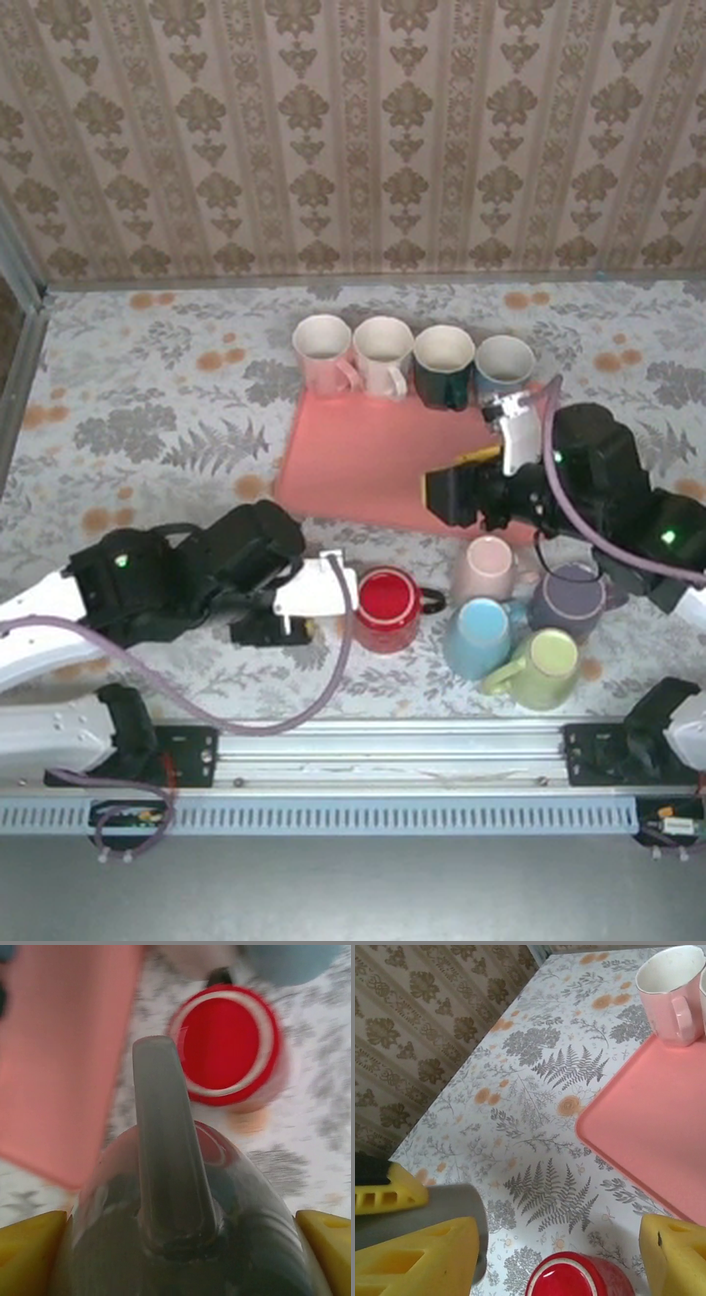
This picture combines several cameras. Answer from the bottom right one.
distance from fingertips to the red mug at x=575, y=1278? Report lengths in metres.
0.186 metres
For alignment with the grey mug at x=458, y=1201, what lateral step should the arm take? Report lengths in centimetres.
Left: 8.1 centimetres
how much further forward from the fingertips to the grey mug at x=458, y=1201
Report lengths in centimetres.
11.7 centimetres
